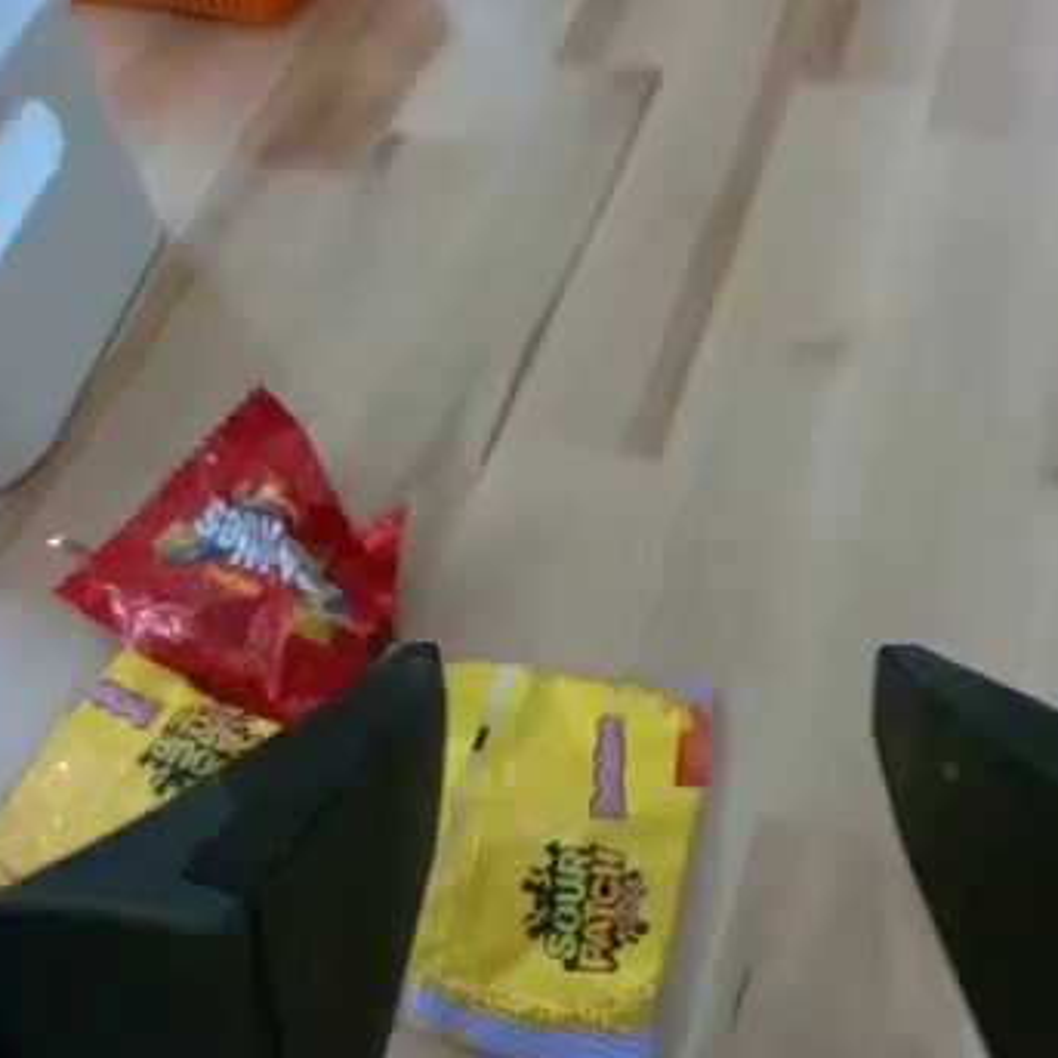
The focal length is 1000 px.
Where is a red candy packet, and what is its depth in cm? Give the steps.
Position in the image: (239, 581)
Opposite edges: (174, 668), (331, 490)
Span in pixels = sqrt((331 - 174)**2 + (668 - 490)**2) = 237 px
Real span ~ 5.5 cm
Depth = focal length * real span / span in pixels = 1000 * 5.5 / 237 = 23.2 cm
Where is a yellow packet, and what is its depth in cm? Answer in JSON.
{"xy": [149, 735], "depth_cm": 21.0}
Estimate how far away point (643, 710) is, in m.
0.21
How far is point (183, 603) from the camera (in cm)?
22.9
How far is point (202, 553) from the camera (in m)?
0.24
